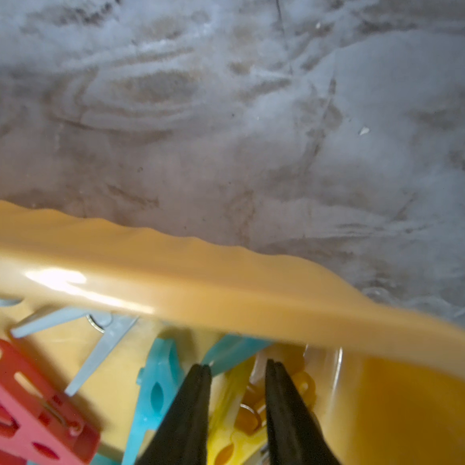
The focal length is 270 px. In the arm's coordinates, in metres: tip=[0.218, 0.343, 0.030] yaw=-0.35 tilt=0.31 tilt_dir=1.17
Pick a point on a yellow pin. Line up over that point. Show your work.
Yellow pin: pixel (229, 404)
Where the gripper would land: (240, 368)
Error right in the image ≈ -0.004 m
Error up in the image ≈ -0.011 m
Image right, in the arm's axes = (cos(yaw), sin(yaw)) = (cos(-0.35), sin(-0.35)) = (0.939, -0.343)
Image up, in the arm's axes = (-sin(yaw), cos(yaw)) = (0.343, 0.939)
Move = error right × image right + error up × image up = -0.004 × (0.939, -0.343) + (-0.011) × (0.343, 0.939) = (-0.008, -0.009) m
Target = tip + move = (0.218, 0.343) + (-0.008, -0.009) = (0.210, 0.334) m
Distance to move = √((-0.008)² + (-0.009)²) = 0.012 m
Lined up before the move (within 0.02 m)? 0.012 < 0.02, so yes
